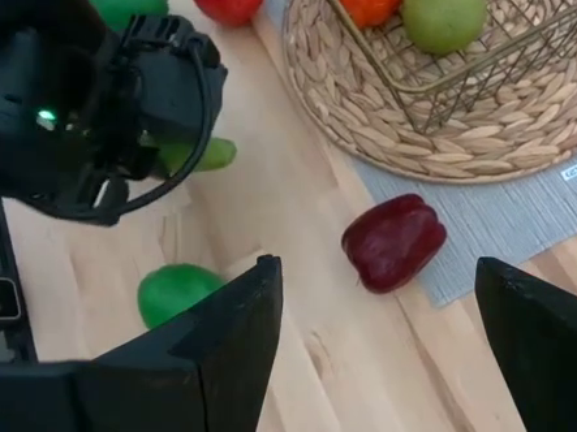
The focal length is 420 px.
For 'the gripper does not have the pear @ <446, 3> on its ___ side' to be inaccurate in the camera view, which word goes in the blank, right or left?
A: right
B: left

A

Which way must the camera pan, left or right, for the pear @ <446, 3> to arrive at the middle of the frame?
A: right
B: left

A

